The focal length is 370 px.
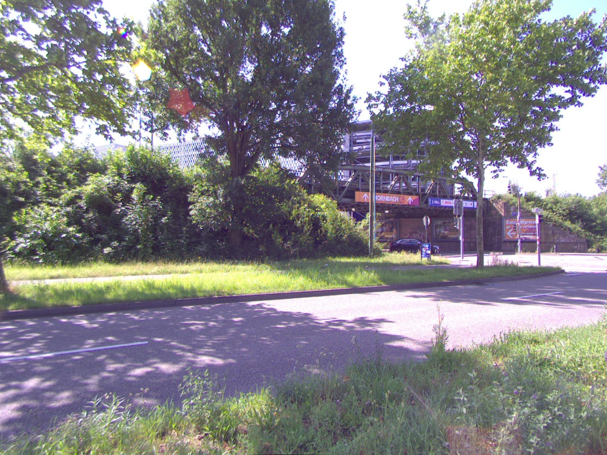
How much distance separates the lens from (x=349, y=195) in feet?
132

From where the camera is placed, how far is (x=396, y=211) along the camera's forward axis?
178 feet

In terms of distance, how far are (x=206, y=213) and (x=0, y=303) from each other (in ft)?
48.2

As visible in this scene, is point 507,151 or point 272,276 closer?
point 272,276

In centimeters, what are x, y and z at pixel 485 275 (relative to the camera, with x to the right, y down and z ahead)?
(707, 182, 1483)

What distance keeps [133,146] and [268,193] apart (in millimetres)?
10167

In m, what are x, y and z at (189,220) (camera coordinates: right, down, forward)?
(-7.00, -0.40, 22.58)

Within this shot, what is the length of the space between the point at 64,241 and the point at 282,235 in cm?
1323

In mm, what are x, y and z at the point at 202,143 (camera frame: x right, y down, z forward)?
(-4992, -3926, 18156)

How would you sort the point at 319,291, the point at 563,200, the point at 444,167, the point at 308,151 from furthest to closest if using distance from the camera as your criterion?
the point at 563,200 > the point at 308,151 > the point at 444,167 > the point at 319,291

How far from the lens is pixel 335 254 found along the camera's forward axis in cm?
2494

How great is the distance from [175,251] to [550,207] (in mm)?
47692

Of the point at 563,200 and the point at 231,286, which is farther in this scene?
the point at 563,200

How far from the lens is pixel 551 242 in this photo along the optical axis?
3875 cm

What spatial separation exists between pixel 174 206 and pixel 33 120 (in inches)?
513

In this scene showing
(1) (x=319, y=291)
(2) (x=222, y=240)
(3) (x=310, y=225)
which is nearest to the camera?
(1) (x=319, y=291)

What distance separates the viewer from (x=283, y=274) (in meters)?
12.0

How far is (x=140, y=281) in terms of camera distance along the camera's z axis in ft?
33.2

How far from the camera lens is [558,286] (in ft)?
39.5

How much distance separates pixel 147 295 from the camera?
8.53 meters

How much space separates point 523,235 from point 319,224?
106 feet

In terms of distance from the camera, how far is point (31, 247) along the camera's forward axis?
17.7 meters

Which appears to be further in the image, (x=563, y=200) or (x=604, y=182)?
(x=563, y=200)
